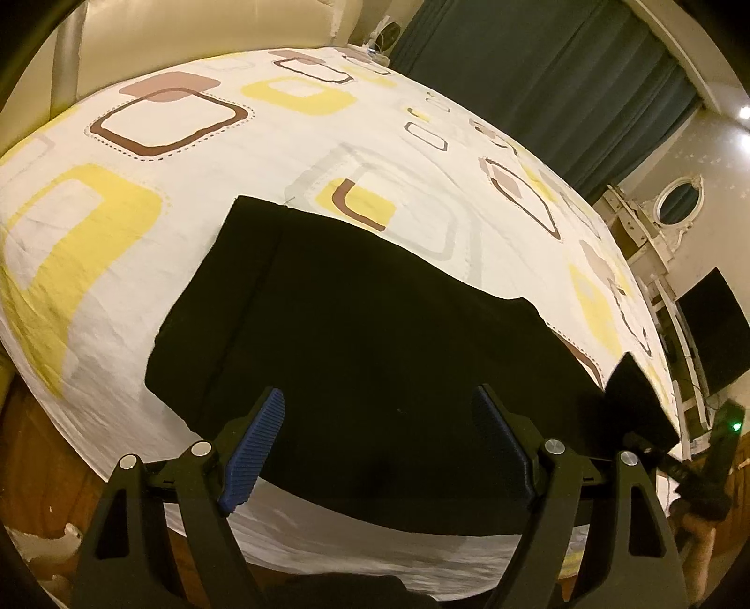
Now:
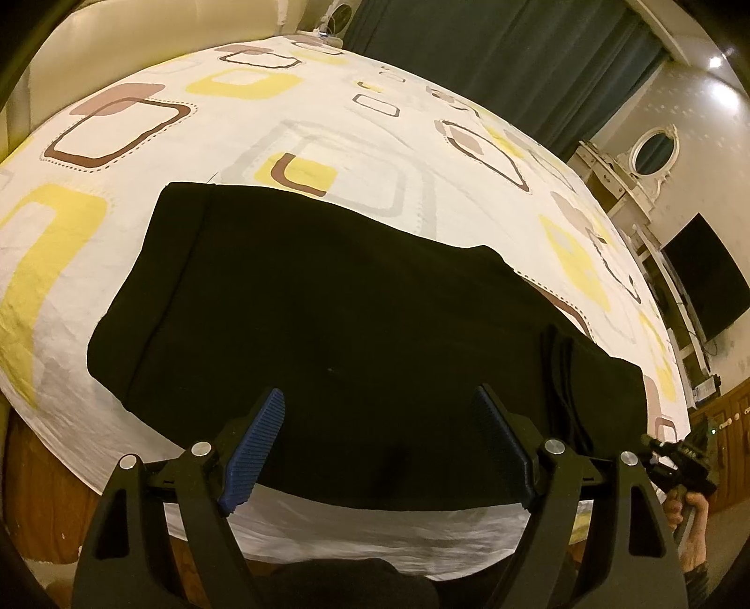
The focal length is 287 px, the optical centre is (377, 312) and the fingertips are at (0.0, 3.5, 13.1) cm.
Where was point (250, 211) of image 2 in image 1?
[324, 242]
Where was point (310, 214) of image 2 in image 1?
[381, 254]
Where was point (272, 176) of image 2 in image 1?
[333, 202]
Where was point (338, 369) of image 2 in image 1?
[403, 409]
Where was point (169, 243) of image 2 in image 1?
[238, 262]
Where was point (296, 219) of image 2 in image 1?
[368, 257]
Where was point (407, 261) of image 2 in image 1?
[458, 307]
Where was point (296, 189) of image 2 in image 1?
[359, 220]
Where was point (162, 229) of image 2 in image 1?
[231, 245]
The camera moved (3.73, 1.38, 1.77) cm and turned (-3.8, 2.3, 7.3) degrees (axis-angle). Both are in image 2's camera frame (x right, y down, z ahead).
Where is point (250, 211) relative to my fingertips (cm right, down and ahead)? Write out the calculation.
Same point in image 1: (324, 242)
Lens distortion: too large to triangulate
Depth: about 18.6 cm
Right of the camera: about -9.3 cm
Down from the camera: about -7.4 cm
Offset = (right, down, depth) - fingertips = (-9.3, -7.4, 18.6) - (0.0, 3.5, 13.1) = (-9.3, -10.9, 5.5) cm
Between the fingers? no
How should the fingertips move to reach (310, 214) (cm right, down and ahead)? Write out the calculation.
Same point in image 1: (381, 254)
Lens distortion: too large to triangulate
Depth: about 20.2 cm
Right of the camera: about -5.0 cm
Down from the camera: about -7.3 cm
Offset = (right, down, depth) - fingertips = (-5.0, -7.3, 20.2) - (0.0, 3.5, 13.1) = (-5.0, -10.8, 7.1) cm
Between the fingers? no
